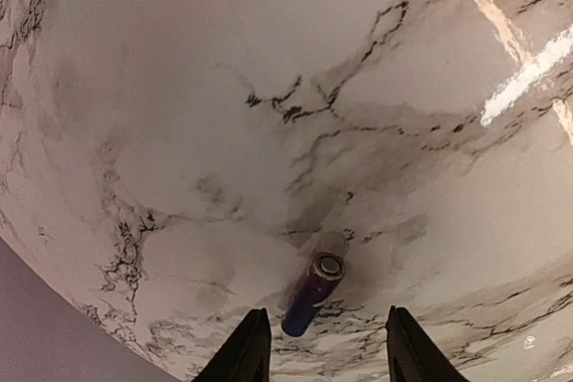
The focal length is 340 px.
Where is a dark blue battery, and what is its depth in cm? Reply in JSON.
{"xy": [325, 272], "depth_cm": 9.4}
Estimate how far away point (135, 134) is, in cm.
9.2
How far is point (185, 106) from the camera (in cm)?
8.4
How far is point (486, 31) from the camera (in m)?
0.06
